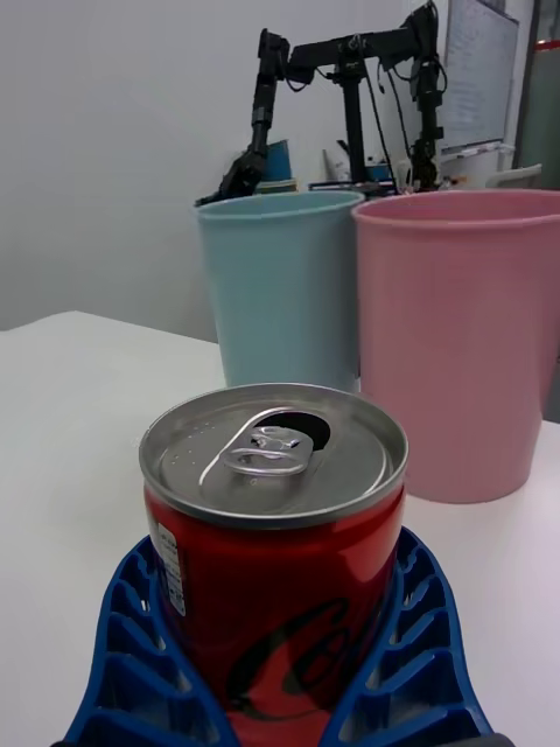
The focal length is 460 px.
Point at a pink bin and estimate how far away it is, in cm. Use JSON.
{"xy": [461, 322], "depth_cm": 29.8}
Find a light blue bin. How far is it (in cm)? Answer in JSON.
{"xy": [280, 286], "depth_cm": 39.8}
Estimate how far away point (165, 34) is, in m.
1.579
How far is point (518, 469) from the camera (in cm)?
36.4
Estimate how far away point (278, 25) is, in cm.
200.6
